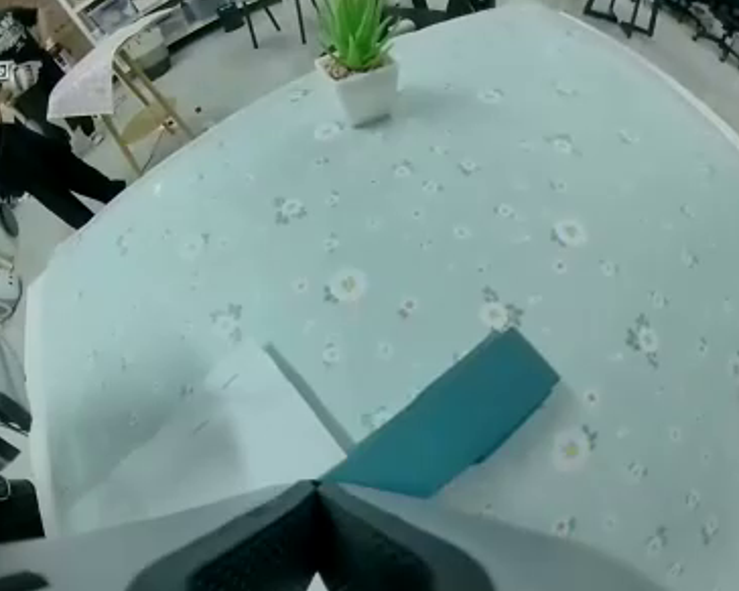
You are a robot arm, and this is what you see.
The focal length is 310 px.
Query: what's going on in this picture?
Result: a gripper is over a table with a pale floral cover, where a flat teal object and a potted plant sit, with a cluttered room in the background.
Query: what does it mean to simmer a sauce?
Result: cook it gently just below boiling
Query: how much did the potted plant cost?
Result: can't tell from the photo
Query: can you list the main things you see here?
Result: a potted plant, a flat teal object, a floral table cover, a dark gripper, a person's legs
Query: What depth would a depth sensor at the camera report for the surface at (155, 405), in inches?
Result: 6.3 inches
